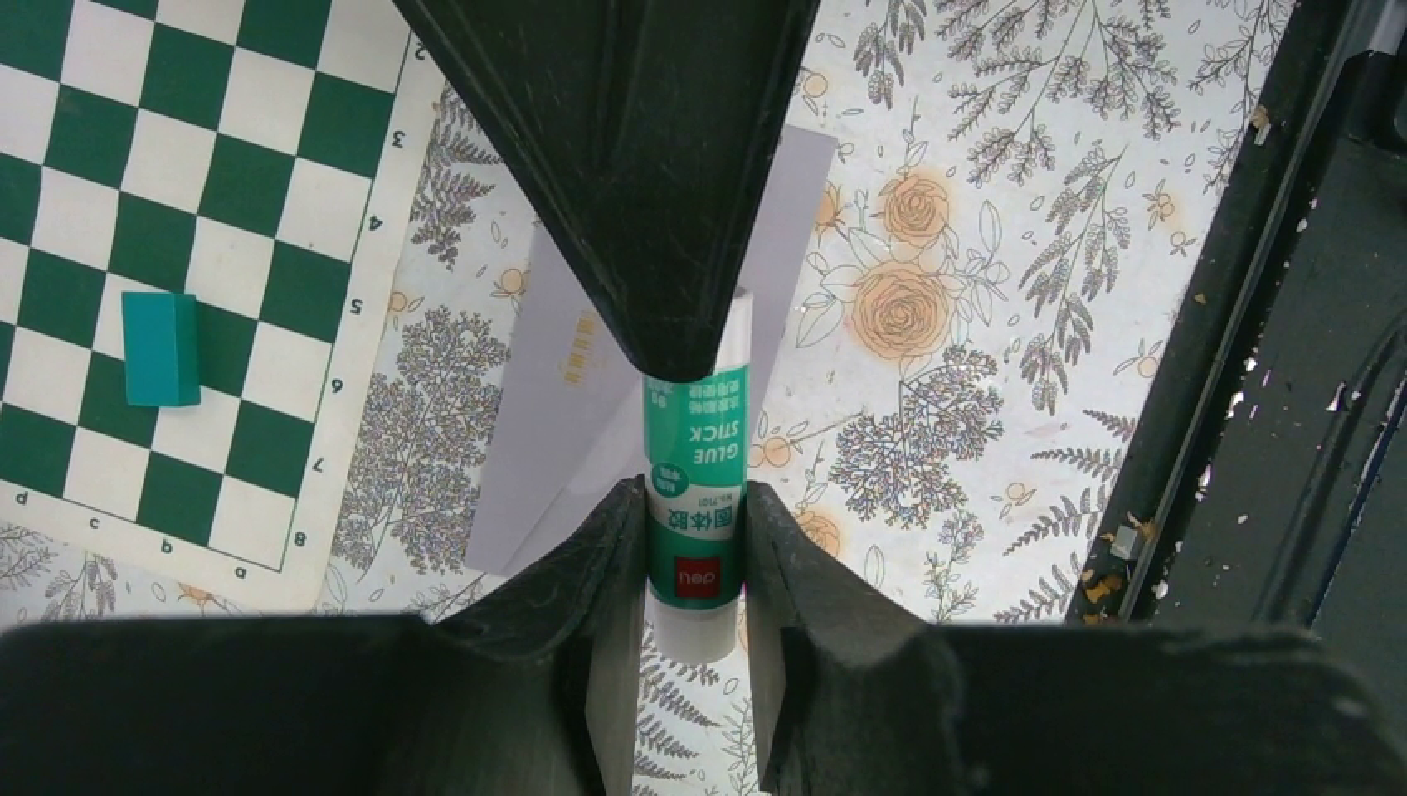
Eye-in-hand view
Give an estimate of the overall length of the teal block at (158, 314). (in centimetres)
Answer:
5
Is the chessboard at (218, 123) or is the glue stick at (696, 413) the farther one from the camera?
Answer:
chessboard
Estimate how far the glue stick at (696, 413) lies from the chessboard at (218, 123) in the physical scene. (in centimetres)
Answer:
31
